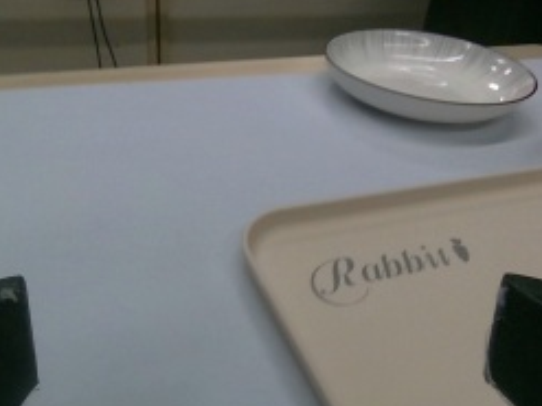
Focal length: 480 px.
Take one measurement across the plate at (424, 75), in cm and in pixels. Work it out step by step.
Actual size: about 17.2 cm
Edges: (327, 60), (531, 94)
Size in the image = sqrt((531 - 327)^2 + (94 - 60)^2) = 207 px
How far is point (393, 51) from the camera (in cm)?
48.3
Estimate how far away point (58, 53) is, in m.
1.361
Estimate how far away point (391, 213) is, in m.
0.291
